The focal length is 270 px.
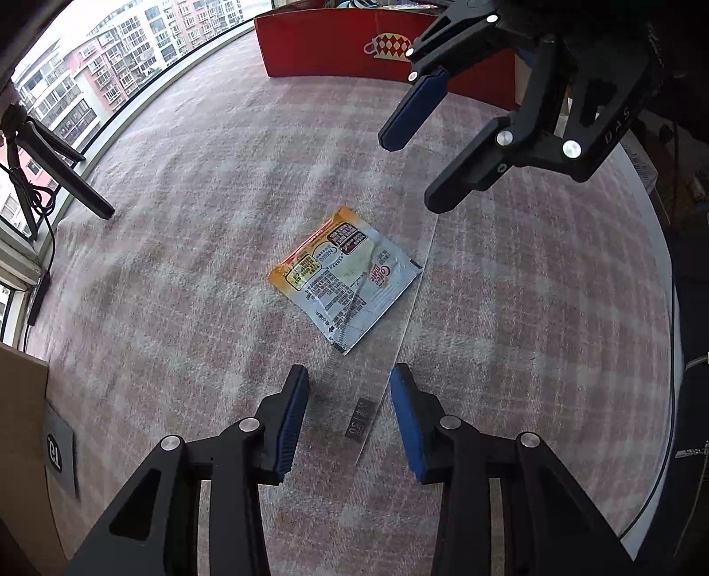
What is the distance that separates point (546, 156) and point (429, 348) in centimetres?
10.2

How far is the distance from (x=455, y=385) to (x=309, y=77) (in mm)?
328

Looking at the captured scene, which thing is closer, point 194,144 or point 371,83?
point 194,144

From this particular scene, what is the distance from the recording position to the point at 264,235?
15.5 cm

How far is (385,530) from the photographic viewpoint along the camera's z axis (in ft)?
0.324

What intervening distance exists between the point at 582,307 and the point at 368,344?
0.146 metres

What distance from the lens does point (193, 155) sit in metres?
0.189

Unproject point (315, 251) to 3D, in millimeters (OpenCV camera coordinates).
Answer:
(-19, -26, 145)

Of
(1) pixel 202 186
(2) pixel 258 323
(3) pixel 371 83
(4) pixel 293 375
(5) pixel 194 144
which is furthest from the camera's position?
(3) pixel 371 83

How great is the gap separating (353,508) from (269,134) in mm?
263

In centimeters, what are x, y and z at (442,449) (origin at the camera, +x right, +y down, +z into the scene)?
(2.8, 4.5, 7.0)

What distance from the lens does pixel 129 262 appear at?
15.5 cm

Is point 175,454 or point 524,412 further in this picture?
point 524,412

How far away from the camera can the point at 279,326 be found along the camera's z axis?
0.136m

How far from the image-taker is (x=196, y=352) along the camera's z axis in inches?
5.19

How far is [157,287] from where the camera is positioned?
5.77 inches

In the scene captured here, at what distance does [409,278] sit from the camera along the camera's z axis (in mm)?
141
